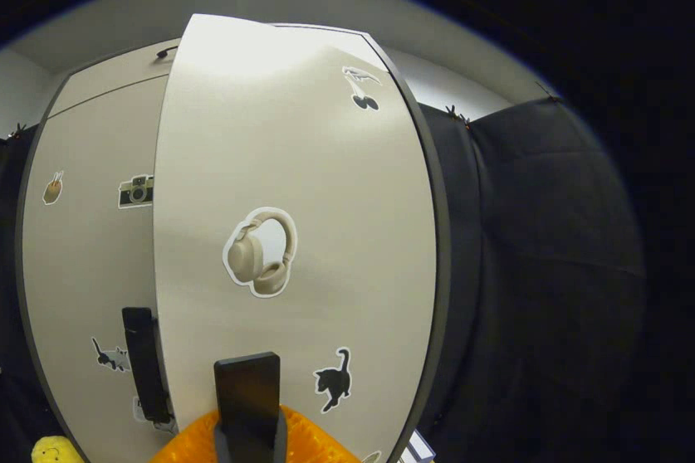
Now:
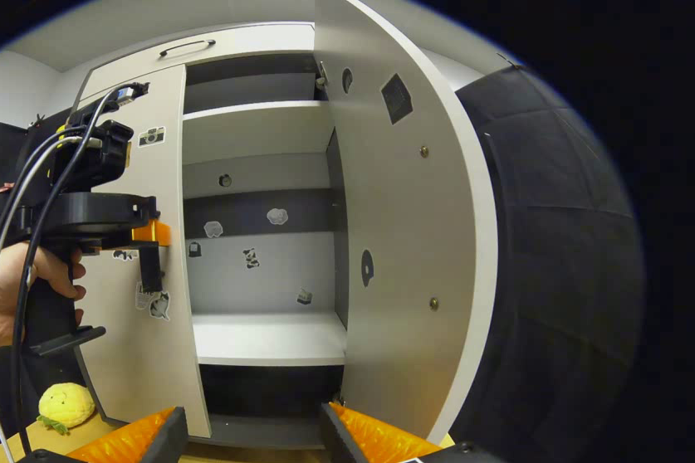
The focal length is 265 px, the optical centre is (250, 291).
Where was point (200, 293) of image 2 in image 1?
hidden
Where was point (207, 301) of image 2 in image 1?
hidden
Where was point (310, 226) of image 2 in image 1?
hidden
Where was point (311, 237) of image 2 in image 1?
hidden
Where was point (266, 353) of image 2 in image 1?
hidden
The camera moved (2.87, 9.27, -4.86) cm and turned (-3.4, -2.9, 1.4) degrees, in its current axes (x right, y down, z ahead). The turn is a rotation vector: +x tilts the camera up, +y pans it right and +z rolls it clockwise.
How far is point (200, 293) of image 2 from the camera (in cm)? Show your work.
Match in image 1: hidden, so can't triangulate
Depth by eye ≈ 65.5 cm
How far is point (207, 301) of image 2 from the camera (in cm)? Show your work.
Match in image 1: hidden, so can't triangulate
Depth by eye ≈ 65.7 cm
